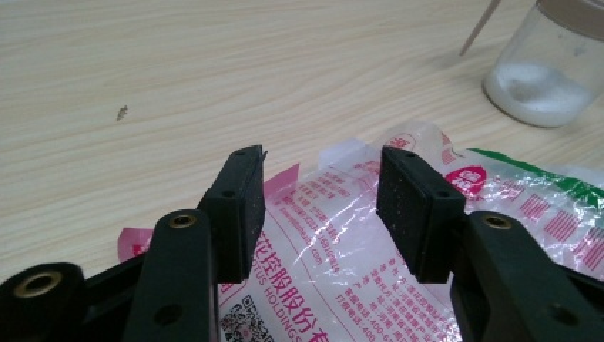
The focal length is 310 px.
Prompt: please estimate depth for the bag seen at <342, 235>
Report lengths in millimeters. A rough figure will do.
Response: 136 mm

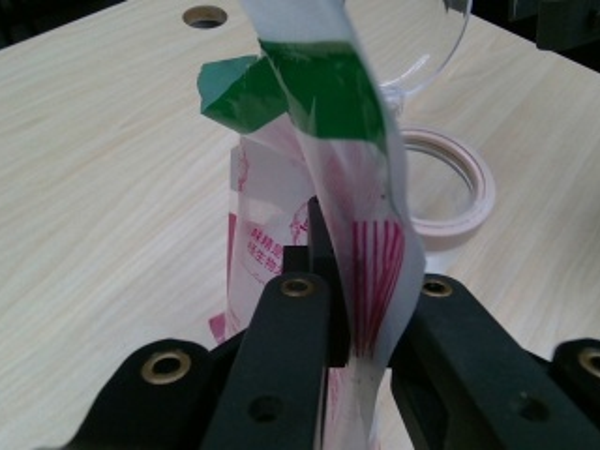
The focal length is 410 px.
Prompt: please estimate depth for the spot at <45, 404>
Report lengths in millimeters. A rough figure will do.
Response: 231 mm

